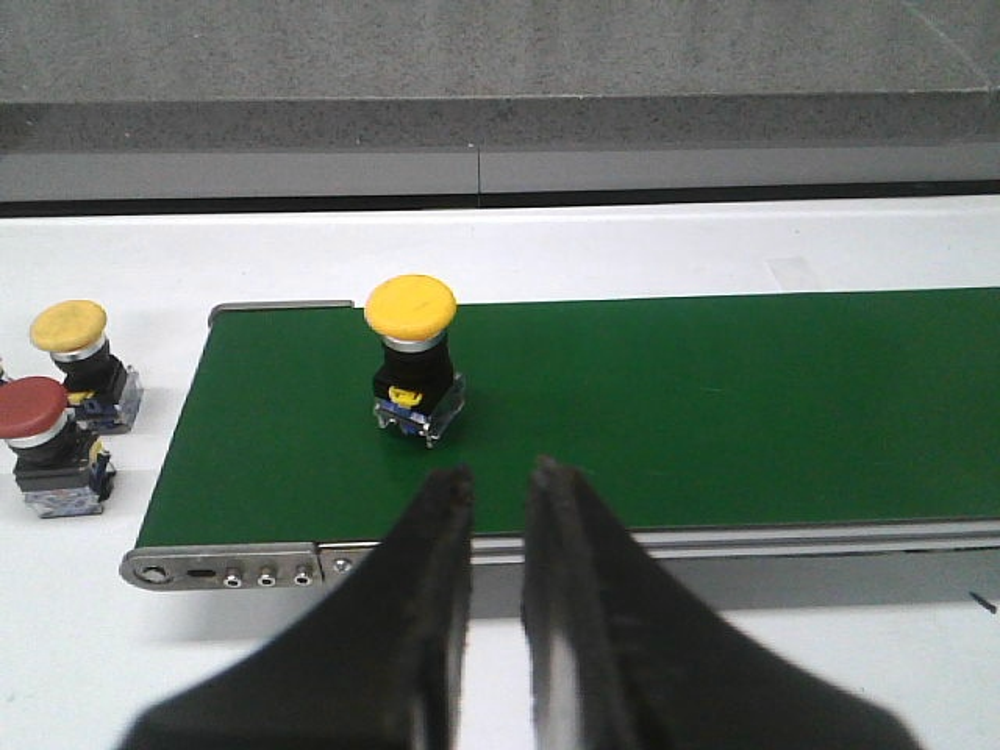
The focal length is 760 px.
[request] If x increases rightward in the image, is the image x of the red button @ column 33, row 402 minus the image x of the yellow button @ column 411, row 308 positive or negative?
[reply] negative
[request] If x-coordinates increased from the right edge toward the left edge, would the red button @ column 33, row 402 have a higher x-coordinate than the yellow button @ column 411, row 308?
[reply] yes
